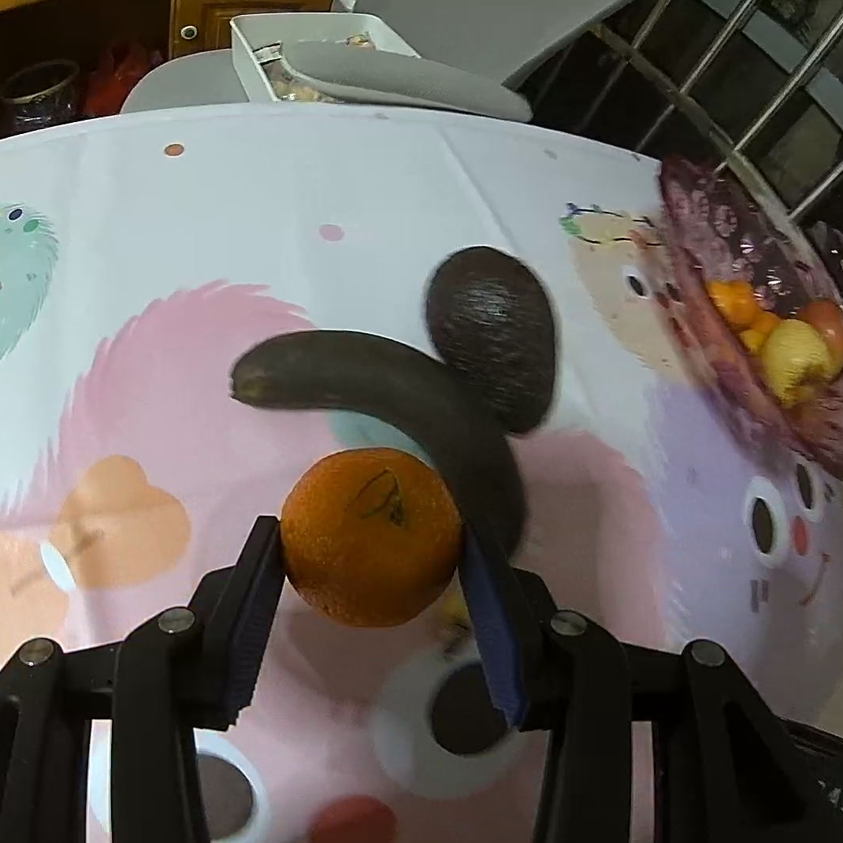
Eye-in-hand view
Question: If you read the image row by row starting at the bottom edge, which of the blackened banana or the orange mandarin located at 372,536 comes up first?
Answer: the orange mandarin

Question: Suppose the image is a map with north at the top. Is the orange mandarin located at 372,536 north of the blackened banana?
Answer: no

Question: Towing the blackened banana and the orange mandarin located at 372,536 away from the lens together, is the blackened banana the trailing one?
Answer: no

